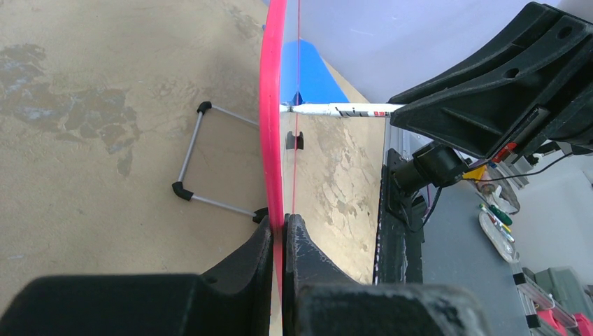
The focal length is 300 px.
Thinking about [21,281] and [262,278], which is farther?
[21,281]

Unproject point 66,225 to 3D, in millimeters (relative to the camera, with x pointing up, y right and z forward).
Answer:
(-47, -201, 255)

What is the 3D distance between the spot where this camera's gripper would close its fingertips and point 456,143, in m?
0.167

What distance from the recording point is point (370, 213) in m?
0.555

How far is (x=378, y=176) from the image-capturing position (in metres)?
0.642

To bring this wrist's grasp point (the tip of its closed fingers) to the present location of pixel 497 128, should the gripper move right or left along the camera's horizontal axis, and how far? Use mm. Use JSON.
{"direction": "right", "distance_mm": 157}

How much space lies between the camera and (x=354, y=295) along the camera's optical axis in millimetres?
33

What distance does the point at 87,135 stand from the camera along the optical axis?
0.302 m

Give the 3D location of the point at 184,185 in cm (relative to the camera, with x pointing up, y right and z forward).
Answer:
(-1.7, -13.3, 34.4)

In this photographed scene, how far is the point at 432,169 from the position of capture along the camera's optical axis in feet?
1.862

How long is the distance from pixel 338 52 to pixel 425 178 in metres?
0.409

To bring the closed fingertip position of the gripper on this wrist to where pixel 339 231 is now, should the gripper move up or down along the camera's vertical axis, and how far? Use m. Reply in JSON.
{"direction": "down", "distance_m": 0.070}

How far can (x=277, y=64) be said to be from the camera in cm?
9.2

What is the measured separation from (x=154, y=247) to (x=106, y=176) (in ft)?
0.278

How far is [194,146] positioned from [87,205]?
5.46 inches

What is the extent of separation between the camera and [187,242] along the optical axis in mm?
314

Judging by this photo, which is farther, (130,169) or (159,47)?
(159,47)

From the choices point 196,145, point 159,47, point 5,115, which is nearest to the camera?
point 5,115

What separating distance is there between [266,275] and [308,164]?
43.3cm

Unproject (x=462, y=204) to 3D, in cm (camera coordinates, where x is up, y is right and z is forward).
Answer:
(-9.5, 45.6, 84.2)

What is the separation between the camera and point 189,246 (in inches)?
12.37

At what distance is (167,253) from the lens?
0.974 ft

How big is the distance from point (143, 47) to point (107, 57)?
0.056m

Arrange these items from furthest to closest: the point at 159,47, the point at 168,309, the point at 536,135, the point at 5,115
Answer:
the point at 159,47 > the point at 5,115 > the point at 536,135 > the point at 168,309

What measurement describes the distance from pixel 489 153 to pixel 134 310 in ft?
0.873

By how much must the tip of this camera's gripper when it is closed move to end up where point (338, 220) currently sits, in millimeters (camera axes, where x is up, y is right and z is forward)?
(-56, 69, 340)

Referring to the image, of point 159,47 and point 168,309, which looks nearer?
point 168,309
